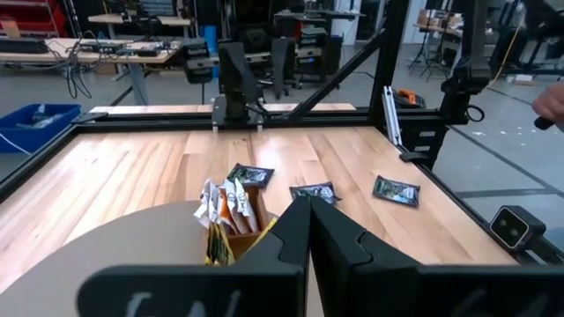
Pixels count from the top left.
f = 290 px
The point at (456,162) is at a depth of 239.3 cm.
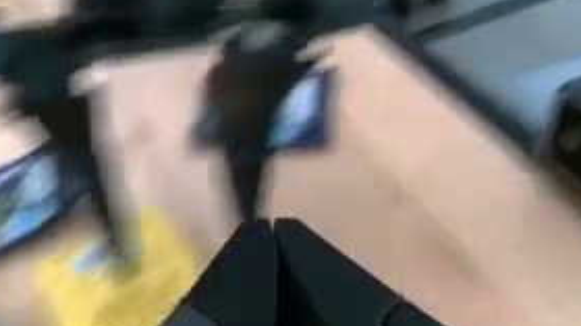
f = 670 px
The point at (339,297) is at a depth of 7.8 cm.
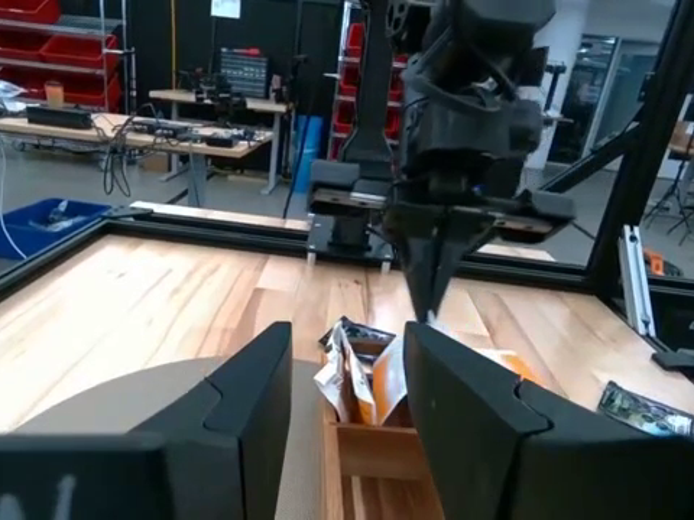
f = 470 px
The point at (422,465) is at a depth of 30.4 cm.
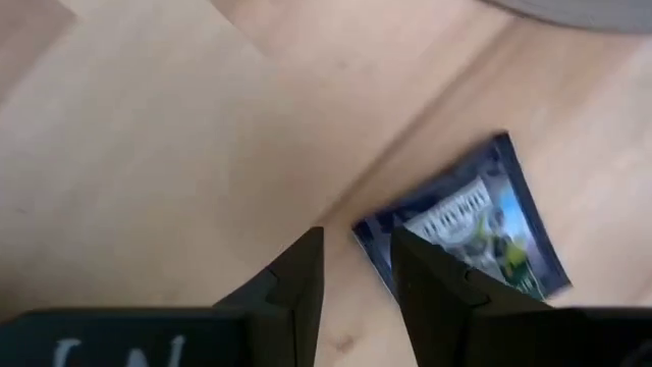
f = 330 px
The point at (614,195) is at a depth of 13.4 cm.
